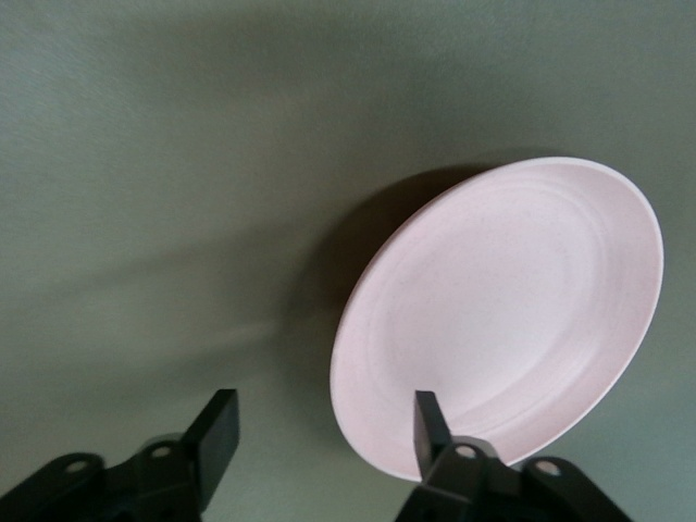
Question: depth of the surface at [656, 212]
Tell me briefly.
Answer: Seen from the camera, the surface at [656, 212] lies at a depth of 0.254 m.

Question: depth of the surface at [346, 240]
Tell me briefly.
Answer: Seen from the camera, the surface at [346, 240] lies at a depth of 0.204 m.

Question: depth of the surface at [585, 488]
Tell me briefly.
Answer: Seen from the camera, the surface at [585, 488] lies at a depth of 0.096 m.

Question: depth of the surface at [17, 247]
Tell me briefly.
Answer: Seen from the camera, the surface at [17, 247] lies at a depth of 0.165 m.

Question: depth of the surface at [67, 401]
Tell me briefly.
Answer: Seen from the camera, the surface at [67, 401] lies at a depth of 0.196 m.

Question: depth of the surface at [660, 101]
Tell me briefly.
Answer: Seen from the camera, the surface at [660, 101] lies at a depth of 0.222 m.

